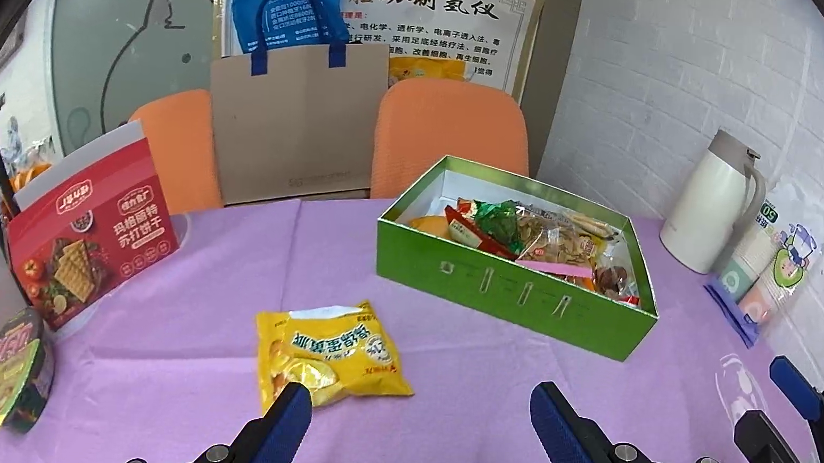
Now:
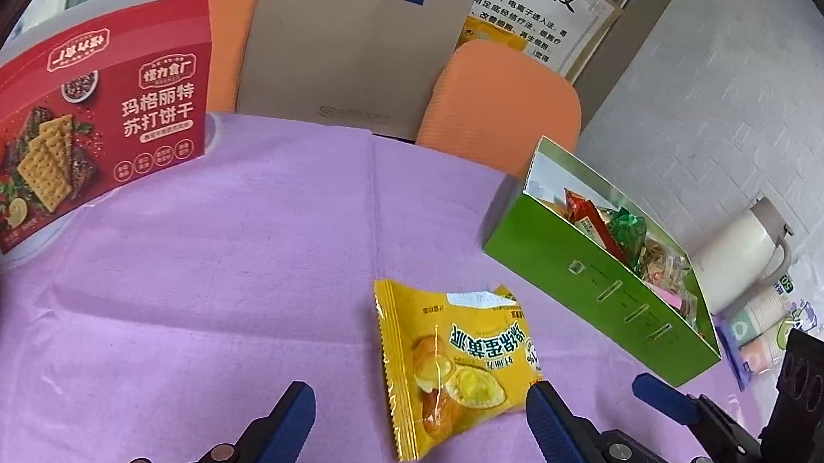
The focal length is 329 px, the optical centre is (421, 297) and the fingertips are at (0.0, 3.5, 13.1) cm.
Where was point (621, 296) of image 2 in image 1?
[501, 281]
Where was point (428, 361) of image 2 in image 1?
[274, 357]
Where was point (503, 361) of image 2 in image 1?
[342, 354]
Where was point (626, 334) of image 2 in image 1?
[530, 317]
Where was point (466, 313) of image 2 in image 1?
[310, 323]
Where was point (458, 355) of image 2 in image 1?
[297, 352]
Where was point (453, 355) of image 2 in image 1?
[293, 352]
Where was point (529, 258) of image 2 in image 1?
[411, 271]
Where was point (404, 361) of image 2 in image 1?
[269, 361]
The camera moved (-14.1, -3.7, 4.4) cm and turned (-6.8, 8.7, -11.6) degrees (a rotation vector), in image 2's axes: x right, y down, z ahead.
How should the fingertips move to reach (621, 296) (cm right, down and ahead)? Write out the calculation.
Same point in image 1: (501, 281)
Lens distortion: too large to triangulate
Depth by eye ~ 24.5 cm
Right of the camera ~ 17.3 cm
Down from the camera ~ -0.2 cm
From the fingertips = (right, down, depth) - fingertips = (17.3, -0.2, 24.5) - (0.0, 3.5, 13.1) = (17.3, -3.7, 11.4) cm
Between the fingers? no
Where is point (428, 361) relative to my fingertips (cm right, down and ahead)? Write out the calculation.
Same point in image 1: (274, 357)
Lens distortion: too large to triangulate
Depth by eye ~ 15.4 cm
Right of the camera = (x - centre x) * depth / focal length = (428 - 421) * 15.4 / 329 = 0.3 cm
Down from the camera = (y - centre y) * depth / focal length = (361 - 297) * 15.4 / 329 = 3.0 cm
From the fingertips = (right, down, depth) - fingertips = (0.3, 3.0, 15.4) - (0.0, 3.5, 13.1) = (0.3, -0.5, 2.3) cm
Between the fingers? no
